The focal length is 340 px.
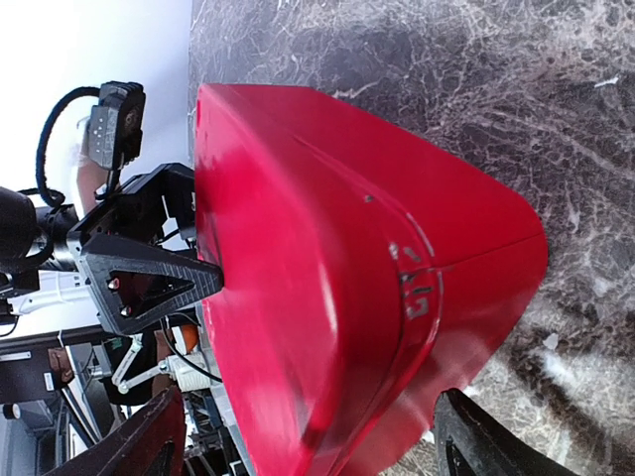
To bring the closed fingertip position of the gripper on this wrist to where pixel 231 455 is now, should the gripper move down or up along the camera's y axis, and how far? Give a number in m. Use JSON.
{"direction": "down", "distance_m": 0.493}

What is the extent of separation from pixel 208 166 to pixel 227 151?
4.4 centimetres

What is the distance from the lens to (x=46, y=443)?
3495 millimetres

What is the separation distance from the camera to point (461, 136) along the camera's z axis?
0.348 ft

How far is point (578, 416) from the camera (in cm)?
7.3

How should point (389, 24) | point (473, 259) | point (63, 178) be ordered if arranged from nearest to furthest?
point (473, 259), point (389, 24), point (63, 178)

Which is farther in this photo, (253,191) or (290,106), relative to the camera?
(290,106)

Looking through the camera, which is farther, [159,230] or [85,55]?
[85,55]

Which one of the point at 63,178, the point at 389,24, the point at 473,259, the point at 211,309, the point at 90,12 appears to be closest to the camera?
the point at 473,259

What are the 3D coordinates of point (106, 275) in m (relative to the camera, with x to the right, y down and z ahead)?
(-0.112, 0.020, 0.166)

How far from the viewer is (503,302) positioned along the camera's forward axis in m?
0.075

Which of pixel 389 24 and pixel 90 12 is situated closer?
pixel 389 24

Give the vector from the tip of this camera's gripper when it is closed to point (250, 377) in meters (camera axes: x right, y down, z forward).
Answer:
(-0.024, 0.006, 0.040)

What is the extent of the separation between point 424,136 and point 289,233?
0.079 m

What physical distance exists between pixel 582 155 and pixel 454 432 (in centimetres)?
8.5

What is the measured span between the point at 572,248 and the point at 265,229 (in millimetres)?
88

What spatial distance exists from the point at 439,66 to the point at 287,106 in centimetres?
6.2

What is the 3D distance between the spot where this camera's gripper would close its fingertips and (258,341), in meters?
0.030

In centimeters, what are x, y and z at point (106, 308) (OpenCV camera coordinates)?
(-12.0, 4.2, 17.6)

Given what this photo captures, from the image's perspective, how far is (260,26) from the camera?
242 mm

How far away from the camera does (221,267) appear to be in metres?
0.165

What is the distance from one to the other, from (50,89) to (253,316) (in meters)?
0.667

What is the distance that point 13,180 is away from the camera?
0.497m

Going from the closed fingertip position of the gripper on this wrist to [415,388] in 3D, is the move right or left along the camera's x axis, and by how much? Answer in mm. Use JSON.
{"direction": "right", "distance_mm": 27}

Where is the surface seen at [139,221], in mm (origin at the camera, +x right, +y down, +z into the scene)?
(-123, -12, 228)

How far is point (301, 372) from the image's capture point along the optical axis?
0.075m

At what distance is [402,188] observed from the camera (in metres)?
0.078
